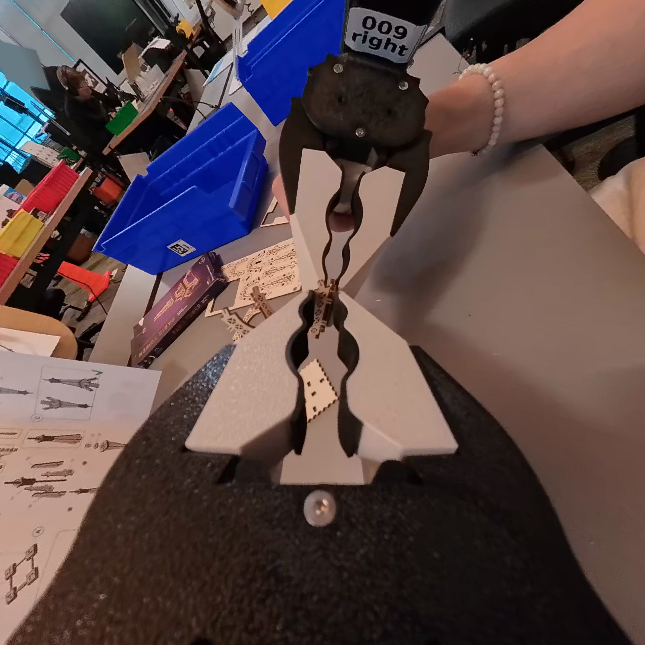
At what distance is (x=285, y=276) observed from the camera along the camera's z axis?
1.109 feet

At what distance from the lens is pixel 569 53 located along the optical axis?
0.20 meters

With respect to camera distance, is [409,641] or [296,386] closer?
[409,641]

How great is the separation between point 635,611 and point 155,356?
0.49 metres

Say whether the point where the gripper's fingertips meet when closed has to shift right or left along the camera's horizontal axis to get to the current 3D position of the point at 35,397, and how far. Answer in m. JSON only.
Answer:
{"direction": "left", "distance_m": 0.305}

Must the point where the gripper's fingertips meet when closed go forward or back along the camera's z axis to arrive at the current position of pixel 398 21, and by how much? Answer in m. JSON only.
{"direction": "back", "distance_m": 0.019}

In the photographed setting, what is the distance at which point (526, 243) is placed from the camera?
0.692 feet

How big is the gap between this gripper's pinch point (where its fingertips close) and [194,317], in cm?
31.1

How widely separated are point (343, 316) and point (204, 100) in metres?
1.41

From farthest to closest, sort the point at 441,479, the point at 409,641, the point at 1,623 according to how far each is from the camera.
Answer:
the point at 1,623 > the point at 441,479 > the point at 409,641

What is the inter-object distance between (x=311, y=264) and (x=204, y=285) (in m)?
0.29

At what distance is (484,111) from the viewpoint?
8.55 inches

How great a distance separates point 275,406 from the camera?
7.4 cm

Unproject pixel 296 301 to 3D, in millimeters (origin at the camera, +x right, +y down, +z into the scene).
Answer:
(-12, -9, 121)

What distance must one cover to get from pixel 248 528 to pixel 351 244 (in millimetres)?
139

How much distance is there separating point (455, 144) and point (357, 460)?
27.3cm

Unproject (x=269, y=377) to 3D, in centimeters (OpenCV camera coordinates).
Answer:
(-1.6, 1.7, 8.3)

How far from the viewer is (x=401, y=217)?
161 mm

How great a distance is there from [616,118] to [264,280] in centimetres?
39.7

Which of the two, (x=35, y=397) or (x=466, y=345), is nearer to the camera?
(x=466, y=345)

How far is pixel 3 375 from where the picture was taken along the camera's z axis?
10.59 inches

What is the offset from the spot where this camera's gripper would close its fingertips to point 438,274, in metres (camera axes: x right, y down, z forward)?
(0.101, -0.028, 0.084)

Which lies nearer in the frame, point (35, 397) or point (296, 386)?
point (296, 386)

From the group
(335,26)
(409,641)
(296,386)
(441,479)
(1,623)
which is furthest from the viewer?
(335,26)

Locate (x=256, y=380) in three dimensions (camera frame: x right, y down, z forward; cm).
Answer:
(-2.0, 1.8, 8.2)

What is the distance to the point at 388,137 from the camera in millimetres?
160

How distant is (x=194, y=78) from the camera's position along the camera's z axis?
9.960 ft
